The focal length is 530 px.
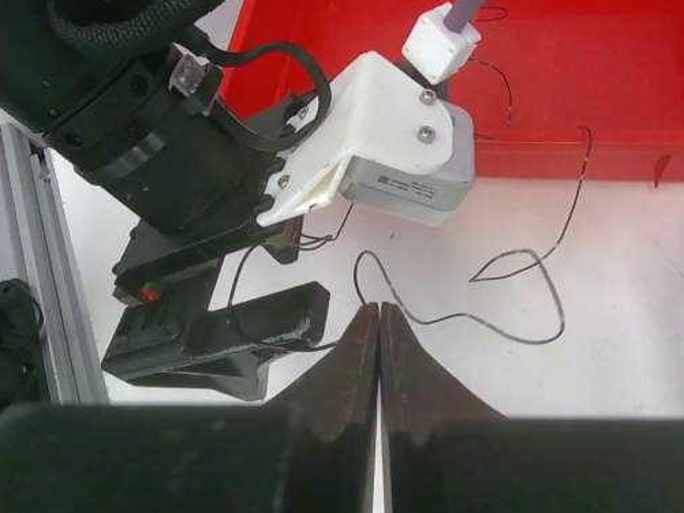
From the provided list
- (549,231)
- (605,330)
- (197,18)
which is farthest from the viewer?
(549,231)

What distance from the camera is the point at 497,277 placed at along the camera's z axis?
16.20 inches

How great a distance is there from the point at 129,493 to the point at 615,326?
40.5 cm

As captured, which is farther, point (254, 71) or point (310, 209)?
point (254, 71)

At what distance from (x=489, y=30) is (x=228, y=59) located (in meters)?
0.404

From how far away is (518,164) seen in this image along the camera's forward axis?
41.7 centimetres

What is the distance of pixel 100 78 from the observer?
0.173 meters

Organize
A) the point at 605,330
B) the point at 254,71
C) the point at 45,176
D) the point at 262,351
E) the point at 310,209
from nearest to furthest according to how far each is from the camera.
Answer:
the point at 310,209, the point at 262,351, the point at 605,330, the point at 254,71, the point at 45,176

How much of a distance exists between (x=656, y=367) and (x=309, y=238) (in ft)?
0.940

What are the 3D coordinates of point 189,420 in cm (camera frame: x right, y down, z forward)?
(-1.0, 1.1, 3.5)

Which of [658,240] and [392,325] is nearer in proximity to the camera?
[392,325]

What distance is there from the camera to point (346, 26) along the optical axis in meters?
0.566

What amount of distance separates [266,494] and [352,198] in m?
0.154

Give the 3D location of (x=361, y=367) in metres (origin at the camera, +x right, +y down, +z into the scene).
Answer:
(0.004, 0.021, 0.101)

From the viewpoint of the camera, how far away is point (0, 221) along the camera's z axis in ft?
1.841

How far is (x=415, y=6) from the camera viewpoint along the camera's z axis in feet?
1.815

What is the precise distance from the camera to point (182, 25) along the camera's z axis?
15.3cm

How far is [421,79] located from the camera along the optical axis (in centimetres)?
19.0

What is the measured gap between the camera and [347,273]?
0.446 metres

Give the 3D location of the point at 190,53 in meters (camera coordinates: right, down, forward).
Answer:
(-0.054, -0.072, 0.194)

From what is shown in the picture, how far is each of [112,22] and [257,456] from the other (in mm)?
163

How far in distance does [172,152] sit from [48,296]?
0.383m

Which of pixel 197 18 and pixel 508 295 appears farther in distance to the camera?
pixel 508 295
